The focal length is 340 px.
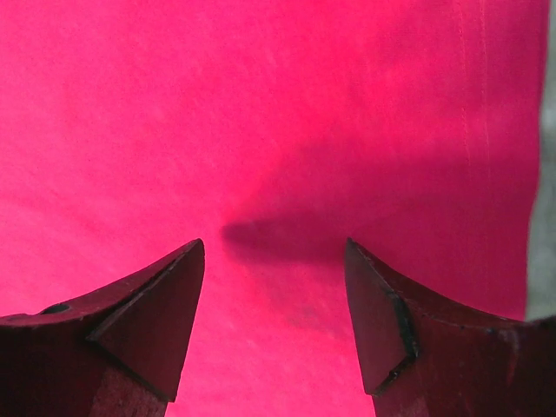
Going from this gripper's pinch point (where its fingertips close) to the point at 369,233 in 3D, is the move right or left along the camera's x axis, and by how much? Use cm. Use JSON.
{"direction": "right", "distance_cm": 4.1}

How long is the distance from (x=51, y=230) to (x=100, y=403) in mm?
144

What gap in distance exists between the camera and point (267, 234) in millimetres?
156

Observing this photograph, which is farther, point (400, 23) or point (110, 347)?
point (400, 23)

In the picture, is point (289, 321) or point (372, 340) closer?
point (372, 340)

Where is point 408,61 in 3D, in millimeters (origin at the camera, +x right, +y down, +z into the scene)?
(44, -52, 121)

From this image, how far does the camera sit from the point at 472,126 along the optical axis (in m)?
0.123

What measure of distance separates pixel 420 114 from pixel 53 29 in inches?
6.20

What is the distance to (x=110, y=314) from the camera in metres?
0.074

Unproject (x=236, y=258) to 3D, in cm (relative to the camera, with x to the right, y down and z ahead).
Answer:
(-2.3, 2.5, 16.3)

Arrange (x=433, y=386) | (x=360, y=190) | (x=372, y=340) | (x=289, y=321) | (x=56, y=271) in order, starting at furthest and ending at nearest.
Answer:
(x=56, y=271) → (x=289, y=321) → (x=360, y=190) → (x=372, y=340) → (x=433, y=386)

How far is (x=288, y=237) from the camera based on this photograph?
0.154 meters

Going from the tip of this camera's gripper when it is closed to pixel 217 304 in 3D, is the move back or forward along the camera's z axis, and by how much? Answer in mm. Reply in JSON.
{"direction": "forward", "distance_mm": 26}

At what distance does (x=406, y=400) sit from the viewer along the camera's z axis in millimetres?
75

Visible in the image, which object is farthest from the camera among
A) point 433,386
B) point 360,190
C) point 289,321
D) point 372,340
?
point 289,321

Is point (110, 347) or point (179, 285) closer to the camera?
point (110, 347)

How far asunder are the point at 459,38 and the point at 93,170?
6.52 inches

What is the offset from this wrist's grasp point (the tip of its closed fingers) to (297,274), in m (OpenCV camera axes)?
(0.011, 0.013, 0.010)

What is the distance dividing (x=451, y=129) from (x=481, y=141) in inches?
0.46

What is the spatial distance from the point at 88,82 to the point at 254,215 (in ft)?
0.312

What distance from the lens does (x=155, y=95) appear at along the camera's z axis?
14.6 cm

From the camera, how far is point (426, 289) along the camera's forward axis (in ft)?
0.302

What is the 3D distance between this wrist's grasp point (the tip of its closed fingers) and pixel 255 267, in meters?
0.019

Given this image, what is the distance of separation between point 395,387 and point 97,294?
78 millimetres

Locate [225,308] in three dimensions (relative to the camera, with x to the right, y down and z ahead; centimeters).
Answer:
(-3.0, 5.2, 17.5)

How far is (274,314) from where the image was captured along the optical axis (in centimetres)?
16.9

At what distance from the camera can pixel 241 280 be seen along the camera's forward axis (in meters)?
0.167
